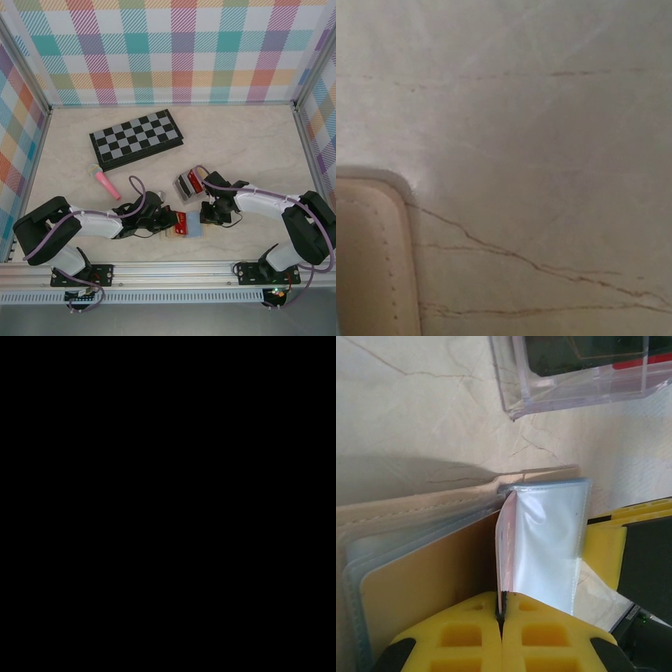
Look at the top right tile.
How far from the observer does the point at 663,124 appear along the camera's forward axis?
65 mm

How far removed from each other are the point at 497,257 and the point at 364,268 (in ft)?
0.072

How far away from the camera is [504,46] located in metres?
0.065

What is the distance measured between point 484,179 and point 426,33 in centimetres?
2.1

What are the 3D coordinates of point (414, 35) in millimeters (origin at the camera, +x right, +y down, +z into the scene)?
(-12, -17, 67)

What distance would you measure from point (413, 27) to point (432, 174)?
2.1 centimetres

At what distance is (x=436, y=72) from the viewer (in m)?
0.068

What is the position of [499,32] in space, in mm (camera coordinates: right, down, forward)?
(-1, -17, 65)

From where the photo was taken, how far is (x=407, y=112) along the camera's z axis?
71 mm

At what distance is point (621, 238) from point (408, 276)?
0.033m

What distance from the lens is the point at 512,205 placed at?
0.239ft

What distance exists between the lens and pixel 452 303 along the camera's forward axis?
0.082m

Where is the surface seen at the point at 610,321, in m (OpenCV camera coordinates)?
(0.016, 0.023, 0.077)

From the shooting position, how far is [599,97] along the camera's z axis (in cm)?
6.5

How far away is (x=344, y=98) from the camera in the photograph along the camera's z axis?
0.072 m

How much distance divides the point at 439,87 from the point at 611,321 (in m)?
0.043

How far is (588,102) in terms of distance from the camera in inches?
2.59
